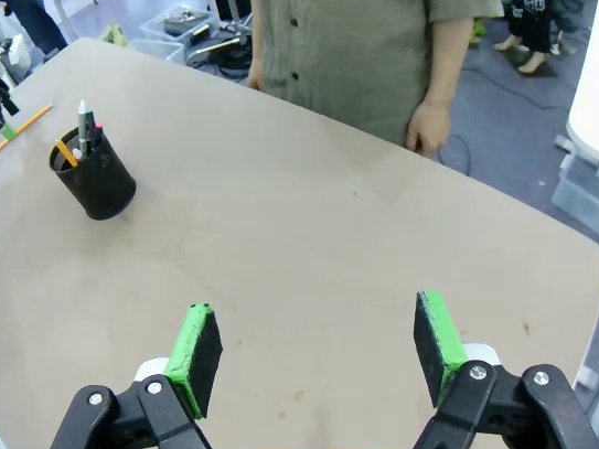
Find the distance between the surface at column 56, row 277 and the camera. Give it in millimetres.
442 mm.

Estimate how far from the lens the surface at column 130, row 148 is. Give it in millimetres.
556 mm.

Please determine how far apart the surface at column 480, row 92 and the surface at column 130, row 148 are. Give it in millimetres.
1819 mm.

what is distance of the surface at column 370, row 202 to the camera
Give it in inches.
17.5 in.

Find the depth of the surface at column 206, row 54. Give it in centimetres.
218.5 cm.

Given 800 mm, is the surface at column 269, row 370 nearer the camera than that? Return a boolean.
True

